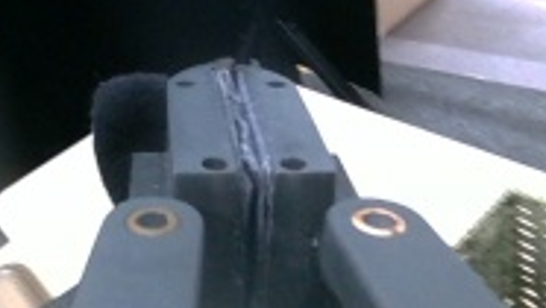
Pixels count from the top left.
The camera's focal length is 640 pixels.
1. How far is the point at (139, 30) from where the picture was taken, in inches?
62.8
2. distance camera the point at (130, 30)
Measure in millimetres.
1577
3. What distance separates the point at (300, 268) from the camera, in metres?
0.086
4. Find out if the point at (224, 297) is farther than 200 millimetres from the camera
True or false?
False.
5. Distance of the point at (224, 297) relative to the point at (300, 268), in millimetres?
11
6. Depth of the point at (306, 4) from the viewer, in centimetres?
165.3
